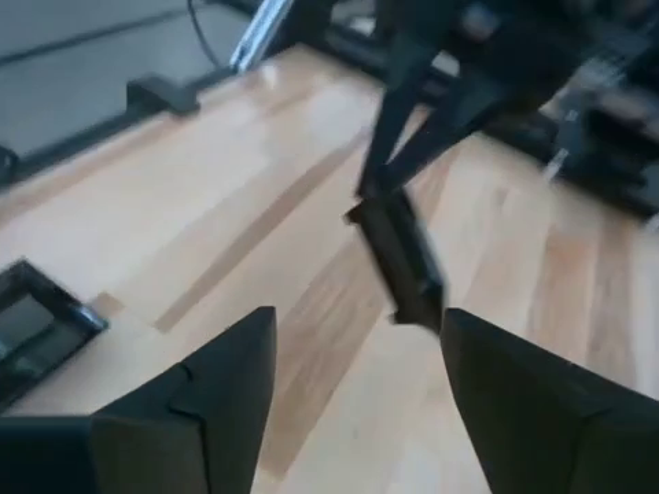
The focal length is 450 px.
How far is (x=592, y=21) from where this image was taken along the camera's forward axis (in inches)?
5.81

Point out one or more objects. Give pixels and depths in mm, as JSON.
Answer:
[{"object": "held plate", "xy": [400, 261], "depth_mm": 146}]

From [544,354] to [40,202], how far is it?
29.2 centimetres

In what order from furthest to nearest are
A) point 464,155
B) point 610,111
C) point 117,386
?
point 464,155, point 117,386, point 610,111

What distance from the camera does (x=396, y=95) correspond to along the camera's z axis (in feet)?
0.516

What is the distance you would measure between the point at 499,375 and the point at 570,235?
0.361 metres

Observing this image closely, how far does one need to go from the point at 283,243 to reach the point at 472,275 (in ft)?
0.458

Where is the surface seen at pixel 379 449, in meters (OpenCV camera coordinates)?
(0.025, 0.100, 0.219)

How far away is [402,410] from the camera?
236 mm

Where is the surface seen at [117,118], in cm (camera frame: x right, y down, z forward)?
(-16.7, -10.1, 34.3)

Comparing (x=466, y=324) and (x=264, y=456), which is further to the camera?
(x=264, y=456)

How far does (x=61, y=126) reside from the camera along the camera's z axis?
5.311 ft

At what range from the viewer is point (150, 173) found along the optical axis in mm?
311

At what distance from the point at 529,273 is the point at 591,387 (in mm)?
297

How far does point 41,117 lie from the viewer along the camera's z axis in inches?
64.12

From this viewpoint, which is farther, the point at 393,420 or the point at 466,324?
the point at 393,420

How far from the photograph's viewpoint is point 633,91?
15.6 cm

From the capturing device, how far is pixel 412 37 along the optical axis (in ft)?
0.512
